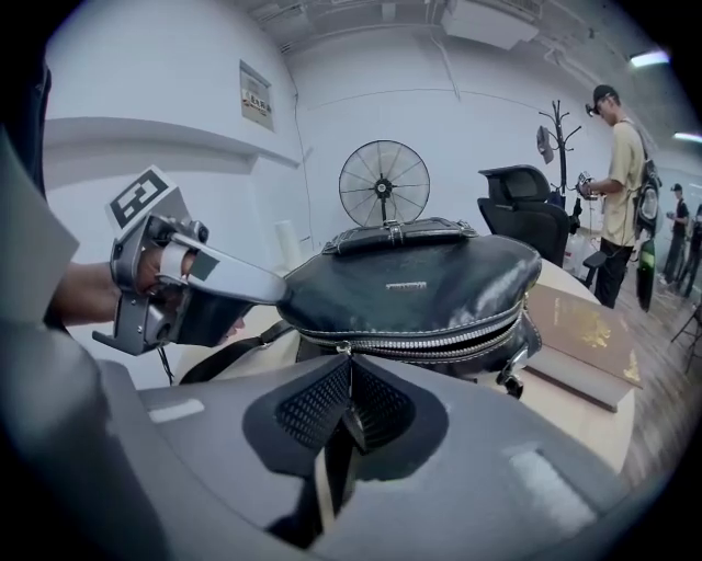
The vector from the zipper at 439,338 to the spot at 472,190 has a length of 75.2 in.
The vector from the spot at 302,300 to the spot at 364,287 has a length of 2.3 in.
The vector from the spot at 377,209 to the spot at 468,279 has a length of 55.4 in.
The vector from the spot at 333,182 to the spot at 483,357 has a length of 68.8 in.
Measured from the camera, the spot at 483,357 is 3.7 in away.
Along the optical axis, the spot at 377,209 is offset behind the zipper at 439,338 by 50.5 in.
